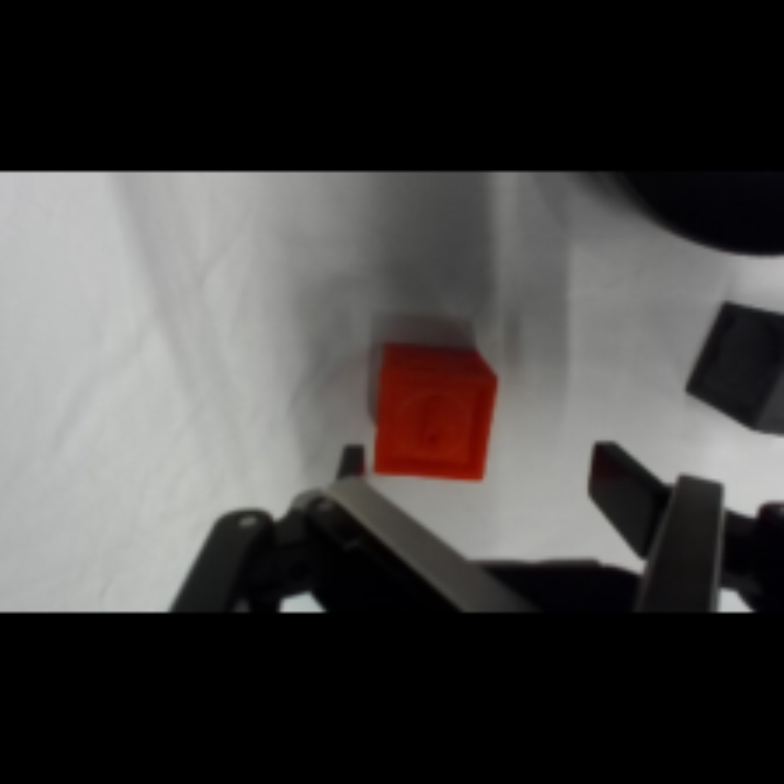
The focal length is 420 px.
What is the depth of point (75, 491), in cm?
26.9
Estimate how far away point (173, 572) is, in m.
0.29
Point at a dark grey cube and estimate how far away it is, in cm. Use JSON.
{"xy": [743, 369], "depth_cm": 21.7}
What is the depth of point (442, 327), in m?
0.24
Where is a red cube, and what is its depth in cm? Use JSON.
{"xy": [432, 411], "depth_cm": 20.3}
